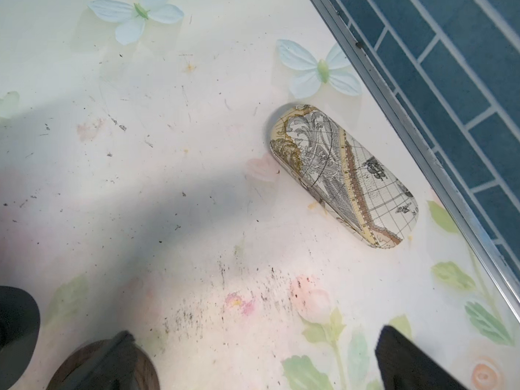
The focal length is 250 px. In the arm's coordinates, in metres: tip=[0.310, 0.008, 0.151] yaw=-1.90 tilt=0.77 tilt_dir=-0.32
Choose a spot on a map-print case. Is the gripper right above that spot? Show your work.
Map-print case: at (344, 175)
Spot straight below the gripper: (251, 307)
Error right in the image ≈ 0.087 m
Error up in the image ≈ 0.108 m
Image right, in the arm's axes = (cos(yaw), sin(yaw)) = (cos(-1.90), sin(-1.90)) = (-0.323, -0.946)
Image up, in the arm's axes = (-sin(yaw), cos(yaw)) = (0.946, -0.323)
Move = error right × image right + error up × image up = 0.087 × (-0.323, -0.946) + 0.108 × (0.946, -0.323) = (0.074, -0.117) m
Target = tip + move = (0.310, 0.008) + (0.074, -0.117) = (0.384, -0.109) m
Distance to move = √(0.074² + (-0.117)²) = 0.138 m
Lined up (within 0.02 m)? 0.138 ≥ 0.02, so no
